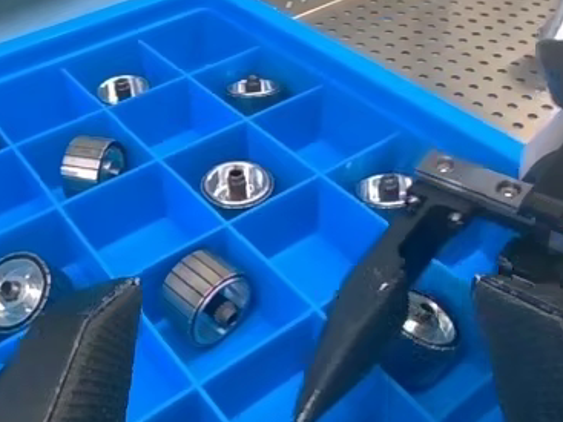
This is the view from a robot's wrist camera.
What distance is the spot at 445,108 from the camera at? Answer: Roughly 0.282 m.
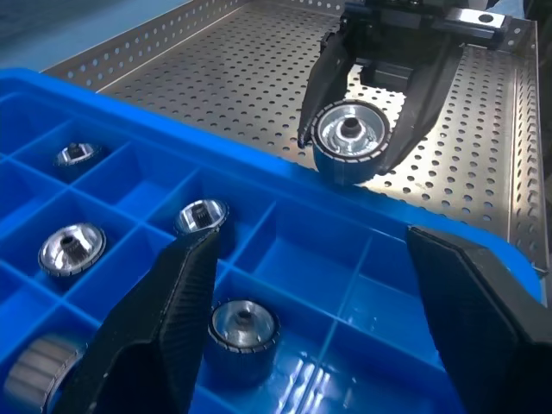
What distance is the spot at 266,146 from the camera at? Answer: Roughly 0.302 m.
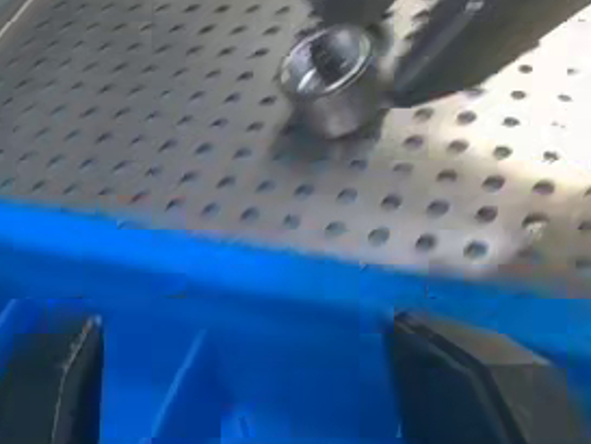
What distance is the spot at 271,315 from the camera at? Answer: Roughly 0.196 m.
